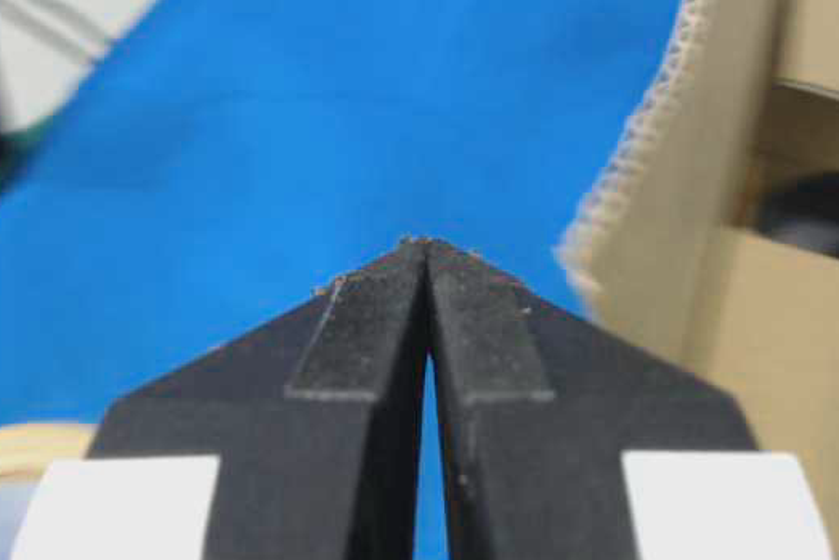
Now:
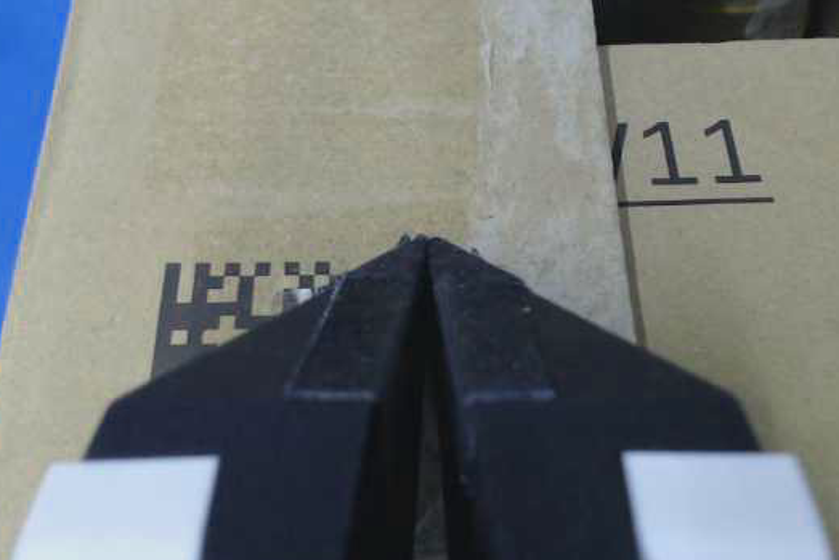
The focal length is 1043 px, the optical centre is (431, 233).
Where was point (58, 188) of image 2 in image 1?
hidden
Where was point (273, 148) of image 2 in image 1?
[838, 436]
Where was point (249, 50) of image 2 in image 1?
[819, 351]
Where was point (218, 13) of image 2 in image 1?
[795, 314]
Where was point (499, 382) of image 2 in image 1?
on the gripper
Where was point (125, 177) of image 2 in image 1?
hidden
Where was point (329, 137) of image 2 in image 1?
out of view
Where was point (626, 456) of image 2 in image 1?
on the gripper
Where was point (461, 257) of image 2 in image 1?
on the gripper
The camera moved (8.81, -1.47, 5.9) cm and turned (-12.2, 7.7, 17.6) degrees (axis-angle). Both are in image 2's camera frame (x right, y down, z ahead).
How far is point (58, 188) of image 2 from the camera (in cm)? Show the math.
Match in image 1: hidden, so can't triangulate
Estimated depth ~ 17.7 cm
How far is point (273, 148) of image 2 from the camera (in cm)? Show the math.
Match in image 1: (838, 436)
Lens distortion: small
Corrected for the turn = (838, 436) rotated by (12.2, -7.7, -17.6) degrees = (690, 106)
Parallax in x = 690 - 273 = 417 px
Pixels from centre = 690 - 431 = 259 px
Depth = (focal length * move right - pixels from centre * move ahead) / parallax = (1043 * 8.81 - 259 * 5.9) / 417 = (9188.83 - 1528.1) / 417 = 7660.73 / 417 = 18.4 cm
